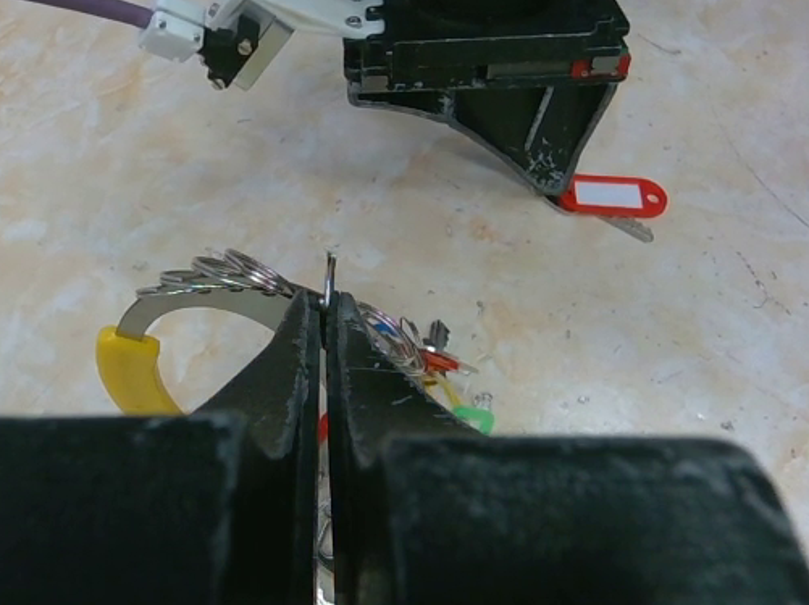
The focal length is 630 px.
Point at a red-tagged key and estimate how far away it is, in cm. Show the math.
Location: (603, 196)
Edges: (564, 193), (667, 199)
Size in pixels = √((667 − 564)² + (199 − 193)²) = 103 px
Real size ≈ 4.7 cm
Distance = focal length × real size / size in pixels = 630 × 4.7 / 103 = 28.7 cm
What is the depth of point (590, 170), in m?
0.312
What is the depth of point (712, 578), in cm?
3.0
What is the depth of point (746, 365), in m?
0.247
